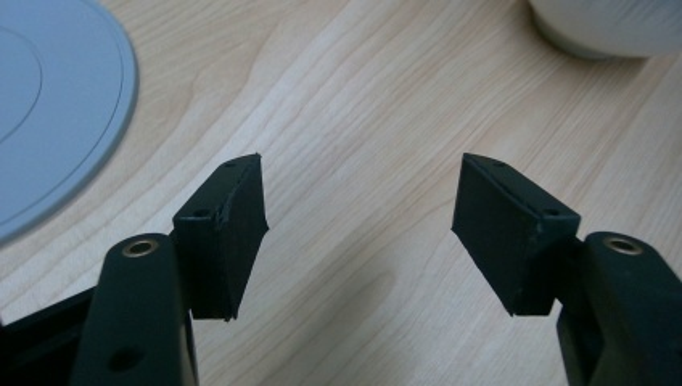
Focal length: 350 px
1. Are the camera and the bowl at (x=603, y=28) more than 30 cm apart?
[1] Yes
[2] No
[2] No
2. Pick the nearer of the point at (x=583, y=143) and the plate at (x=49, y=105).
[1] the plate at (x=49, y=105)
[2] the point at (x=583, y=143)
[1] the plate at (x=49, y=105)
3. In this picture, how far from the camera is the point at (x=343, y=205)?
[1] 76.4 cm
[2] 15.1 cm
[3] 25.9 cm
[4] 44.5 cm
[2] 15.1 cm
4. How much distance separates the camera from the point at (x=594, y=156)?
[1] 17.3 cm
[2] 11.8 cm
[1] 17.3 cm
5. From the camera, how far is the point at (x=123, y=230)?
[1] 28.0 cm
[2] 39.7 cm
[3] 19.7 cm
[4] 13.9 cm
[4] 13.9 cm
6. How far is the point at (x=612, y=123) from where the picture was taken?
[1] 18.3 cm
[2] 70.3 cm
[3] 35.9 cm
[1] 18.3 cm
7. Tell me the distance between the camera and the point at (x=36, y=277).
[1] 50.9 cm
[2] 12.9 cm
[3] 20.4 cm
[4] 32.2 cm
[2] 12.9 cm
